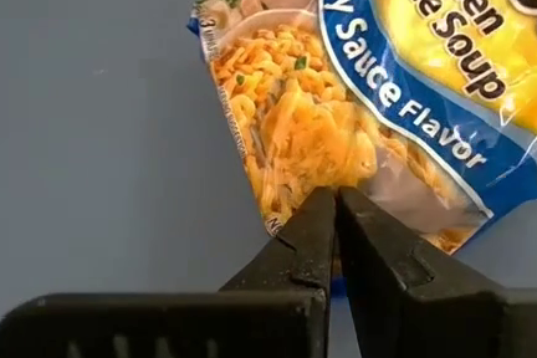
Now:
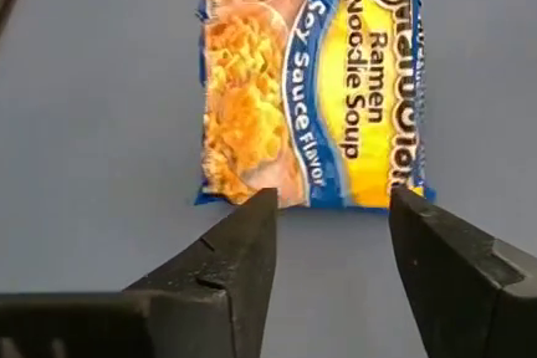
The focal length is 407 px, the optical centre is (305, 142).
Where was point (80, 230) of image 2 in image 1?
[33, 115]
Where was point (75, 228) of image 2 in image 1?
[26, 112]
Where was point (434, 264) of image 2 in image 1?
on the gripper
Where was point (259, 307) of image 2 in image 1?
on the gripper
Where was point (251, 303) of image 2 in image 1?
on the gripper
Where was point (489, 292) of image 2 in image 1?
on the gripper
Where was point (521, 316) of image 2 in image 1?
on the gripper
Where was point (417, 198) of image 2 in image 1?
on the gripper
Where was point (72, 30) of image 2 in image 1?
out of view
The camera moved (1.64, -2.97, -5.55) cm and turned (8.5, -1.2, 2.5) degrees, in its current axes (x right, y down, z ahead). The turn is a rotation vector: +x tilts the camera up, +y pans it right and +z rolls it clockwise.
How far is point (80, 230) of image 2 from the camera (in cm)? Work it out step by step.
Same point in image 1: (33, 115)
Lens distortion: small
Without the rotation = (33, 115) rotated by (-8.5, 1.2, -2.5) degrees = (45, 187)
Disparity in y = 187 − 230 = -43 px
Pixels from centre = 187 − 142 = 45 px
Depth = (focal length × move down − pixels from centre × move ahead) ÷ disparity = (407 × (-2.97) − 45 × (-5.55)) ÷ (-43) = (-1208.79 − (-249.75)) ÷ (-43) = -959.04 ÷ (-43) = 22.3 cm
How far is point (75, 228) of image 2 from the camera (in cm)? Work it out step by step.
Same point in image 1: (26, 112)
Lens distortion: small
Without the rotation = (26, 112) rotated by (-8.5, 1.2, -2.5) degrees = (38, 184)
Disparity in y = 184 − 228 = -44 px
Pixels from centre = 184 − 142 = 42 px
Depth = (focal length × move down − pixels from centre × move ahead) ÷ disparity = (407 × (-2.97) − 42 × (-5.55)) ÷ (-44) = (-1208.79 − (-233.1)) ÷ (-44) = -975.69 ÷ (-44) = 22.2 cm
